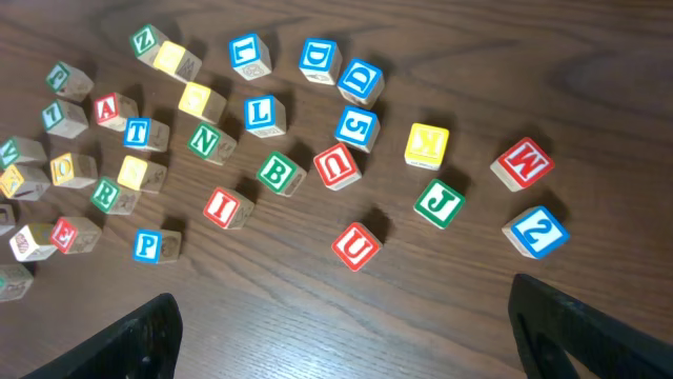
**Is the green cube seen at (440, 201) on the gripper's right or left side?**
Right, I think.

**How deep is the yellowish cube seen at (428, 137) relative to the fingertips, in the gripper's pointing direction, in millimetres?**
About 200 mm along the axis.

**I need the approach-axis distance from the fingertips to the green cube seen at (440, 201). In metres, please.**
About 0.171 m.

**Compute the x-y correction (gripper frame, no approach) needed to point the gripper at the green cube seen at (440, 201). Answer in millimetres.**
Go 84 mm right and 51 mm down.

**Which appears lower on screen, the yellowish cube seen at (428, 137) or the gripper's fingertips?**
In the photo, the gripper's fingertips appear lower than the yellowish cube seen at (428, 137).

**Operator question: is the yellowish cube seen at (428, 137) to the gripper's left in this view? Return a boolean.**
False

